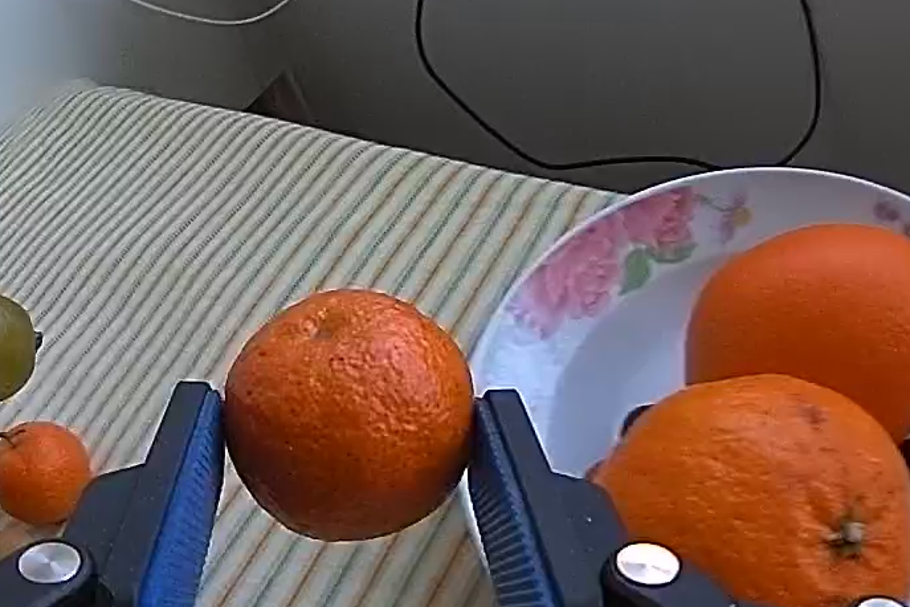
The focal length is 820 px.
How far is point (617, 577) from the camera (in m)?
0.075
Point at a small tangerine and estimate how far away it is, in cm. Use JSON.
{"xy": [37, 469], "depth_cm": 25.2}
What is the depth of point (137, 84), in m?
0.579
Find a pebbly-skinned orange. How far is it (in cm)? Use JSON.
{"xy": [349, 414], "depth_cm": 10.6}
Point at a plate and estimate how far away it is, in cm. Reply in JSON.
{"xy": [611, 241], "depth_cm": 24.9}
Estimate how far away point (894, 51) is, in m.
0.373
